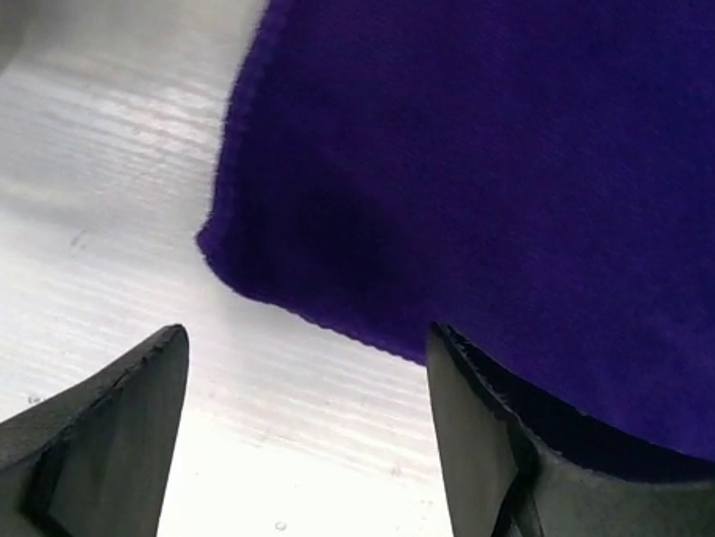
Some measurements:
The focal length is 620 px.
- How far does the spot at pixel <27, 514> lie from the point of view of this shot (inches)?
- Looks like 2.8 in.
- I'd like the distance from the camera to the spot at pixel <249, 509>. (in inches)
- Looks like 8.4 in.
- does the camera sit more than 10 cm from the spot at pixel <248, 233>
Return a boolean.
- true
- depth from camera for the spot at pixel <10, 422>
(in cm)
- The spot at pixel <10, 422> sits about 9.0 cm away.
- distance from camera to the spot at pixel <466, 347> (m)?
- 0.128 m from the camera.
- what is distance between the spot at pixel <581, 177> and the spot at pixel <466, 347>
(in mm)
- They're about 60 mm apart.
